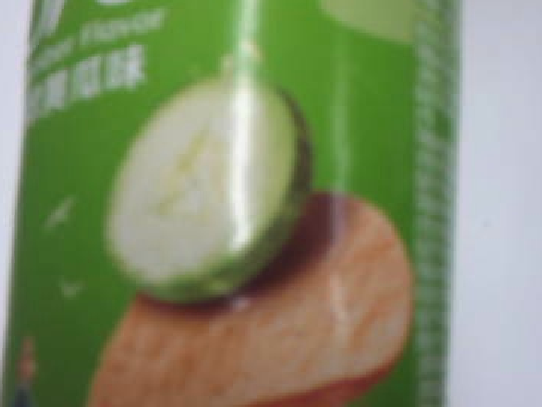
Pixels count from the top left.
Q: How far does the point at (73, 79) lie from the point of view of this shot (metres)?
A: 0.078 metres, roughly.
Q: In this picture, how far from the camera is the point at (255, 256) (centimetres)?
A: Close to 6.9 centimetres.
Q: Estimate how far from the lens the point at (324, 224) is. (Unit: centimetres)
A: I'd say 7.1 centimetres.
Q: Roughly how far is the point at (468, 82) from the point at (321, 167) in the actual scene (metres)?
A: roughly 0.231 metres
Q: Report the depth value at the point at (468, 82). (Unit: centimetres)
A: 28.4 centimetres.
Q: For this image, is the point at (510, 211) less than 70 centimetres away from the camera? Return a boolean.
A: true
